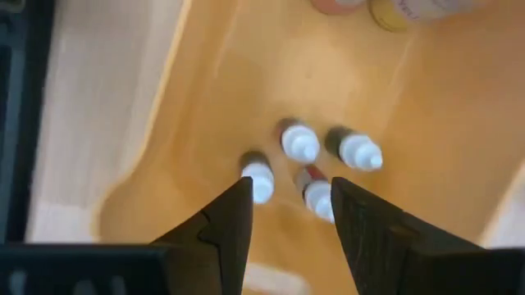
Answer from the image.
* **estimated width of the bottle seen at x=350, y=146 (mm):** 19
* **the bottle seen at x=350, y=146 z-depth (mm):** 147
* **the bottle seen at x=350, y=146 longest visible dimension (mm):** 36
